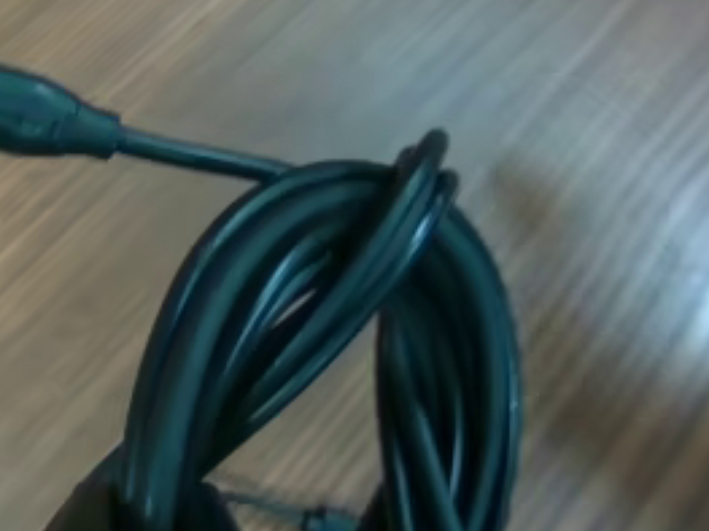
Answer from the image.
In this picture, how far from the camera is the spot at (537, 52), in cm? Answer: Approx. 39.9 centimetres
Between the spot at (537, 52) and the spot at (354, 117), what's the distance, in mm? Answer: Approx. 93 millimetres
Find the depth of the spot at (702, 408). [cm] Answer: Approx. 38.9 centimetres
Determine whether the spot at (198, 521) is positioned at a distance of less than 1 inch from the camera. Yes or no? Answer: No
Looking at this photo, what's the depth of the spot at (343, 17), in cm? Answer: Approx. 36.8 centimetres
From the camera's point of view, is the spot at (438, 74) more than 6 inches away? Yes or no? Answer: Yes
